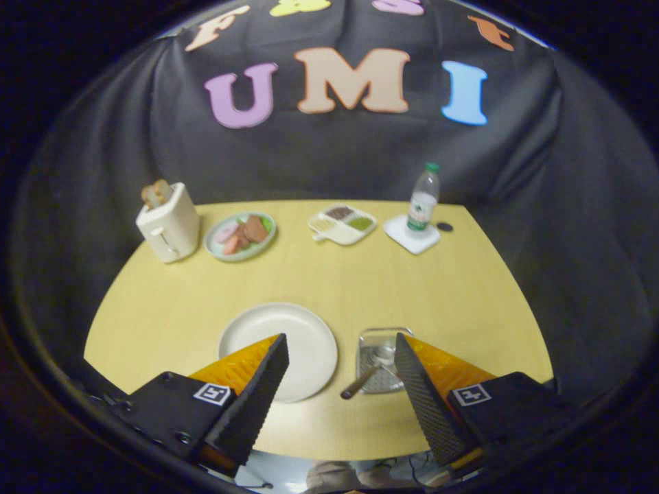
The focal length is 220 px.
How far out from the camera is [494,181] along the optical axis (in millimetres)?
701

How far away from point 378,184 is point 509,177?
1.834ft

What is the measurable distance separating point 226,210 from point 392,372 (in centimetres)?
77.5

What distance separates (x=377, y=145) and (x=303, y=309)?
2.166ft

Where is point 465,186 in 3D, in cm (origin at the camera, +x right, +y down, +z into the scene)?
(53.1, -28.2, 74.4)

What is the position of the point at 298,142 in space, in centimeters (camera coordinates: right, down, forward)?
(-12.1, -43.6, 73.2)

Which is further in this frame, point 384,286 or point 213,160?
point 213,160

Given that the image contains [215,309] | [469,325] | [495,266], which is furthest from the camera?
[495,266]

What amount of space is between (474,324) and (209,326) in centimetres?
52.8

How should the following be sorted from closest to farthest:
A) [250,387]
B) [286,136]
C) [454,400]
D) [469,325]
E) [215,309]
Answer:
[454,400] → [250,387] → [469,325] → [215,309] → [286,136]

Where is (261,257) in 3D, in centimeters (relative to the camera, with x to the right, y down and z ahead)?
(-17.0, 2.9, 54.1)

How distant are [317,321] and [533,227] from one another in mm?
1042

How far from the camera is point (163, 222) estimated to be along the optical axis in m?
0.467

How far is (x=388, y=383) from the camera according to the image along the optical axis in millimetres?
271

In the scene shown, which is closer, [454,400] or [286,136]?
[454,400]

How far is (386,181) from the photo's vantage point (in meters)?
0.794

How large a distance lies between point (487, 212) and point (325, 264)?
0.767m

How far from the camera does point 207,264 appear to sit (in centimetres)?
52.7

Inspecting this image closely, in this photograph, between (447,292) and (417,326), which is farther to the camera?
(447,292)

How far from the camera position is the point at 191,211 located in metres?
0.615

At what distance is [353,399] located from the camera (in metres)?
0.264

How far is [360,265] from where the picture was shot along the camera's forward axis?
0.513 meters

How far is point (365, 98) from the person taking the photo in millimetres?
588
